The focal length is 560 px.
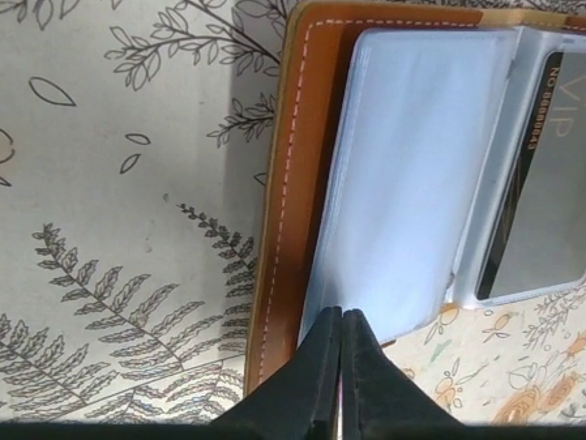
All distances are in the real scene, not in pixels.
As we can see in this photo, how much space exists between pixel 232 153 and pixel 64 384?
6.7 centimetres

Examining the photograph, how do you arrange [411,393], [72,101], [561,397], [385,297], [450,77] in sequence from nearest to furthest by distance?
1. [411,393]
2. [72,101]
3. [450,77]
4. [385,297]
5. [561,397]

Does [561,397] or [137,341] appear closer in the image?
[137,341]

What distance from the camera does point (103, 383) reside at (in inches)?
5.57

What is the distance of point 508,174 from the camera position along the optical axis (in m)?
0.16

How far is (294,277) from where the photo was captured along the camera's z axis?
140 mm

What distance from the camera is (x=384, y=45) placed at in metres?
0.12

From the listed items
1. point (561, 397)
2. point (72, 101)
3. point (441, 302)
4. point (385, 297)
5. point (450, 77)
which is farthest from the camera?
point (561, 397)

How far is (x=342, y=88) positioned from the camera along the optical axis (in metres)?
0.12

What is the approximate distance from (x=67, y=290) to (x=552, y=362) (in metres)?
0.25

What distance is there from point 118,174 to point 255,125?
32mm

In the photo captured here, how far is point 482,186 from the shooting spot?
16.6cm

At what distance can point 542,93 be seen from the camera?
0.503ft

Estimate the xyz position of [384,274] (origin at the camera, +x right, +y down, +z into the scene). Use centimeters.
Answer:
(2.6, 1.5, 15.5)

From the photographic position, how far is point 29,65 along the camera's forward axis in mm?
103

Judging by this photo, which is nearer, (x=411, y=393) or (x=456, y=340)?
(x=411, y=393)

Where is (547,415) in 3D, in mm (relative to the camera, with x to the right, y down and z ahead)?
(152, 117, 315)

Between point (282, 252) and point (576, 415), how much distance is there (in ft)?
0.99

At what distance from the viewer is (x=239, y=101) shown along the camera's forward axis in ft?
0.41

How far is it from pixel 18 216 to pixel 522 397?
0.853 feet

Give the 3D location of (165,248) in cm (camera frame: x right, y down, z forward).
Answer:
(-2.9, 0.7, 13.3)

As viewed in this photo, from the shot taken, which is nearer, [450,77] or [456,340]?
[450,77]

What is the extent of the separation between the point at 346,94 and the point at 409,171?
0.03m
